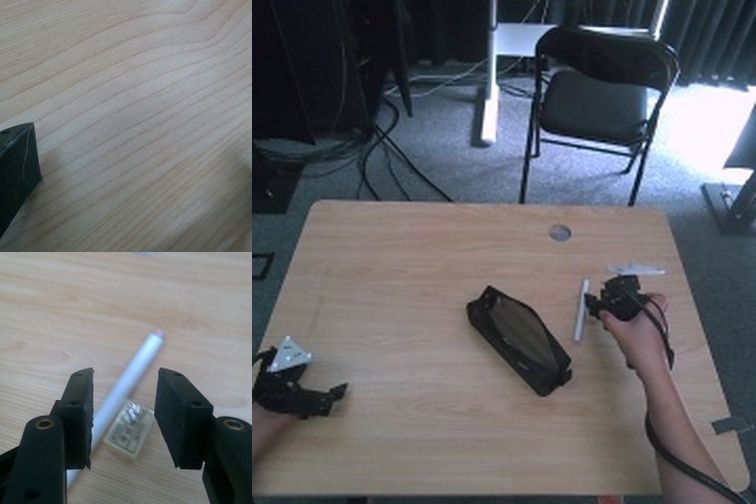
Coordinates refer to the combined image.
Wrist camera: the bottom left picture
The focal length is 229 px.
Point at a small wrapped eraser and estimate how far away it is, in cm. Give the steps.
Location: (131, 430)
Edge pixels: (119, 450), (142, 405)
Size in the image = sqrt((142 - 119)^2 + (450 - 405)^2) = 51 px
True size ≈ 3.1 cm
Depth = focal length * true size / size in the image = 229 * 3.1 / 51 = 13.9 cm
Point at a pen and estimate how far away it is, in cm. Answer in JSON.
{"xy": [132, 375], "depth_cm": 16.3}
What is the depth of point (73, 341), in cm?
19.1
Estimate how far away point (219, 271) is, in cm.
21.5
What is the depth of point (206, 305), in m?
0.197
